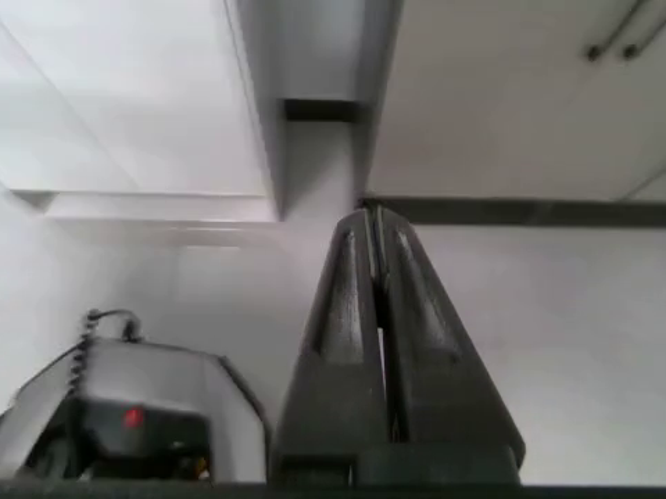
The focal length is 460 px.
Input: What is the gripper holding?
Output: The gripper isn't holding anything; its jaws are closed and empty.
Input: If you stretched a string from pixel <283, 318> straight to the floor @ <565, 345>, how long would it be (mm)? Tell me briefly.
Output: Pixel <283, 318> and the floor @ <565, 345> sit about 714 mm from each other.
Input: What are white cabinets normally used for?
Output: They are normally used for storing things.
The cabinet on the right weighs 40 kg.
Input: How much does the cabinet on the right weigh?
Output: 40 kg
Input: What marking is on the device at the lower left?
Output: A small red spot.
